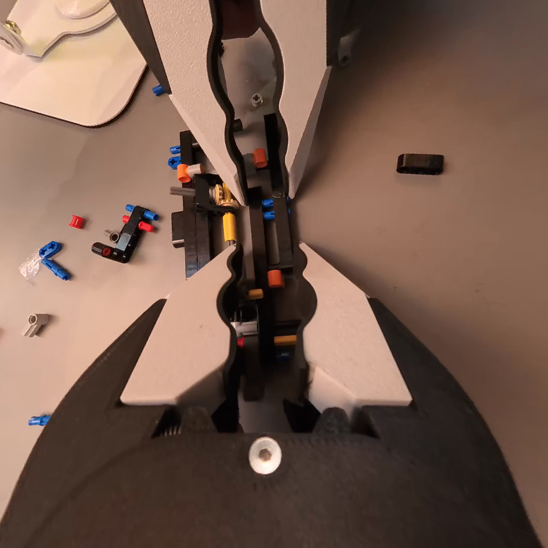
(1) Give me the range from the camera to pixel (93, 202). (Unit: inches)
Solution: 7.3 in
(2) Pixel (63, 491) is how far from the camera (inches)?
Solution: 1.8 in
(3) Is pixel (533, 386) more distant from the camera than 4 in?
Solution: yep
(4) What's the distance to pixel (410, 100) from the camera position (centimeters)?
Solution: 16.1 cm
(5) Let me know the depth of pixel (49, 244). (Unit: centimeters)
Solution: 18.1 cm
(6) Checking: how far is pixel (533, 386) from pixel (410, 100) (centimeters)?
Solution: 16.5 cm
